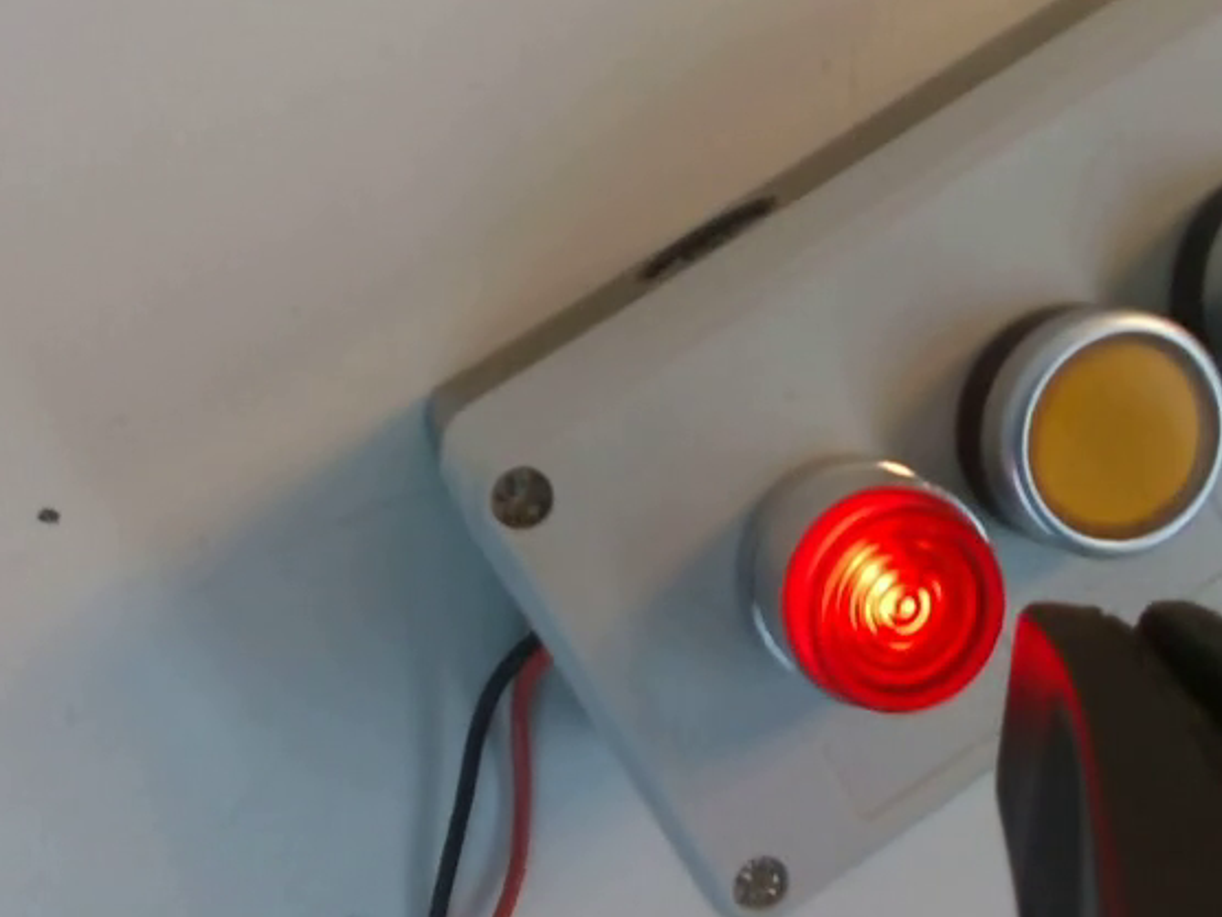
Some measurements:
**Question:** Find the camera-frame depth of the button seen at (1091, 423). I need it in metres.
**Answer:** 0.145 meters or so.

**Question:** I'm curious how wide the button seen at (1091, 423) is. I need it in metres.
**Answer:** 0.029 meters, roughly.

